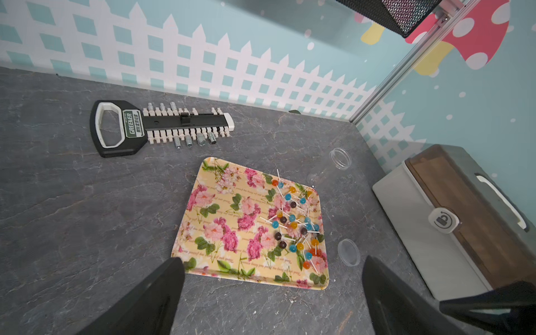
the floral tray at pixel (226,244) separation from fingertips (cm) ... 27.0
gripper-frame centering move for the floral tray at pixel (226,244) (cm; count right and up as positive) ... [-8.0, -18.9]
